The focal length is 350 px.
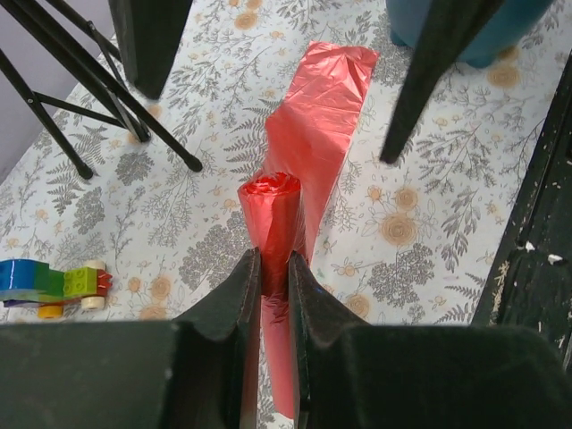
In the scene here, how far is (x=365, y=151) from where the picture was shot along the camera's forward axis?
0.466 meters

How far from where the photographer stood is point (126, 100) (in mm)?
388

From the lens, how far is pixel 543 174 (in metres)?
0.415

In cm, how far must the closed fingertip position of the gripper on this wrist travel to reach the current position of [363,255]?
29.1

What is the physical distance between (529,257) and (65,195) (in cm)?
63.1

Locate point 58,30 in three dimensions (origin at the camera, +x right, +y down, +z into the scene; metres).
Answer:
(-0.203, -0.172, 0.319)

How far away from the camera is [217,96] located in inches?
21.43

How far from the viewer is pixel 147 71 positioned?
4.22 inches

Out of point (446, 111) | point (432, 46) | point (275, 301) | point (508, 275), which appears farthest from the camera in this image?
point (446, 111)

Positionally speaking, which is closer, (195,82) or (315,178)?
(315,178)

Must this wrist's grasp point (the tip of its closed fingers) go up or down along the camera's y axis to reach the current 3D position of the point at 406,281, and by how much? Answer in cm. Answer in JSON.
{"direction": "down", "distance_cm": 5.6}

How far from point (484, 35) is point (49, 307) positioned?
0.642 metres

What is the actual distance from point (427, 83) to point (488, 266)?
1.244 ft

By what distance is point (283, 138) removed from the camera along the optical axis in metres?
0.493

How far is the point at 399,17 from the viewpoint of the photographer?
0.460 m

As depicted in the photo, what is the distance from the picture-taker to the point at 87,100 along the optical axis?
59.6 centimetres

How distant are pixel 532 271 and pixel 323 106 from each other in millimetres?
328

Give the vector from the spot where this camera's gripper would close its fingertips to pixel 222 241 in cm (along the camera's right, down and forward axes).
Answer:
(-7.3, 1.3, 31.1)

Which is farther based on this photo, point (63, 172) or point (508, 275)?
point (63, 172)

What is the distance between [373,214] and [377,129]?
12.4cm

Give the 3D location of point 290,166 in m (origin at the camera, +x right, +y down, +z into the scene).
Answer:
(0.016, -0.069, 0.476)

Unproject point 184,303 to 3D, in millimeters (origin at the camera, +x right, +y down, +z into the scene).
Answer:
(-119, 108, 442)

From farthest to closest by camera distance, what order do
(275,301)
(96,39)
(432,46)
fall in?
(96,39) → (275,301) → (432,46)

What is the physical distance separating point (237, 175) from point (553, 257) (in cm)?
39.1

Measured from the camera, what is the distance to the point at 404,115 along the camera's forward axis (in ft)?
0.282

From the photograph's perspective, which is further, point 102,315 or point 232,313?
point 102,315

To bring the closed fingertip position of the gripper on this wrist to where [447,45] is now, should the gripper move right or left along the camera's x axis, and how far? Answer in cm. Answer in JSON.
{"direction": "right", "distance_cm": 3.8}
